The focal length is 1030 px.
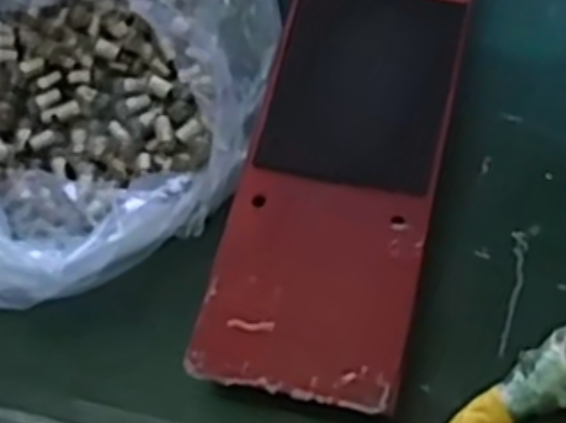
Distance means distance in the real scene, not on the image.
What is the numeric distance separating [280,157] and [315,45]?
2.38 inches

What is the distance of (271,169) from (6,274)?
113mm

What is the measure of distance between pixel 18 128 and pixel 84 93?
0.034 metres

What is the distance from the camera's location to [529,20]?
0.486 meters

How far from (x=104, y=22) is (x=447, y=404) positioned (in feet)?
0.799

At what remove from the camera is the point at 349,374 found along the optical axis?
0.407 m

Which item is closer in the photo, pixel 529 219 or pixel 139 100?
pixel 529 219

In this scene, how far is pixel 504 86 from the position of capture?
0.474 meters

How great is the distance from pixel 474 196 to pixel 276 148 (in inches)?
3.56

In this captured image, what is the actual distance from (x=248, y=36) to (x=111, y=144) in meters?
0.080

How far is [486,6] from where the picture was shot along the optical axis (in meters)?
0.488

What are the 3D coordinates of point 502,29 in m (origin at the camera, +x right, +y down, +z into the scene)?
(0.105, -0.087, 0.484)

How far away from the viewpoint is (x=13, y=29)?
521 millimetres

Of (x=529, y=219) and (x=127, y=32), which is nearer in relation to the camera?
(x=529, y=219)

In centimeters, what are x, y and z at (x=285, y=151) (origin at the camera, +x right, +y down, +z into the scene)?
(0.1, -2.6, 45.5)

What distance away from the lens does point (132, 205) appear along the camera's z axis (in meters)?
0.452

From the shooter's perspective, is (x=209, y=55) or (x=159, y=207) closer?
(x=159, y=207)

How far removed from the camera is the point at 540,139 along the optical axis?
46.3 centimetres

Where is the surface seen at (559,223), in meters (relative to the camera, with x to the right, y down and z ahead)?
(0.121, 0.006, 0.446)

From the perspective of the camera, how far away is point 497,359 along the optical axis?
16.89 inches

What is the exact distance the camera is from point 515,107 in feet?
1.543
